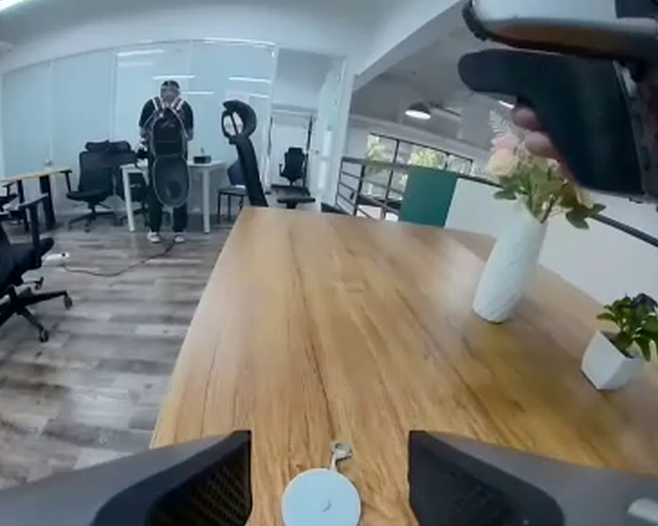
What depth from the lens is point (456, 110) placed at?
5.864 m

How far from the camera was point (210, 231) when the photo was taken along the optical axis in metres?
2.980

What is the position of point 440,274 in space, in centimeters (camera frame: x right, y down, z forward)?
(23.9, 2.1, 55.6)

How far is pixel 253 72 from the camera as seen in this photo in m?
3.172

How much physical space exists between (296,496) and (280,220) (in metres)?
0.684

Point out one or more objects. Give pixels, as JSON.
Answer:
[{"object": "small potted plant", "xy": [635, 337]}]

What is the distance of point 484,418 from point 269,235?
0.548m

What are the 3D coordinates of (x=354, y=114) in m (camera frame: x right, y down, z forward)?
(0.551, -3.386, 5.893)

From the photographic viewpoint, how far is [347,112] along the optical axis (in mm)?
3592

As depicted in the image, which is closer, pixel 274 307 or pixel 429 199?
pixel 274 307

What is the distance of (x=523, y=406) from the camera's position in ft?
0.769

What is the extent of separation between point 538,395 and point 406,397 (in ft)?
0.584

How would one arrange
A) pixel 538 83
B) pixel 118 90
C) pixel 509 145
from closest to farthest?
1. pixel 538 83
2. pixel 509 145
3. pixel 118 90

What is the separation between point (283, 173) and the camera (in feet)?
20.537

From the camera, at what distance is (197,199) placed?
11.981 feet

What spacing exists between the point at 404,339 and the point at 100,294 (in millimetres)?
2066

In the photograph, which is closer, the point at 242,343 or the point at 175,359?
the point at 242,343

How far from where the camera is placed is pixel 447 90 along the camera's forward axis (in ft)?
18.339
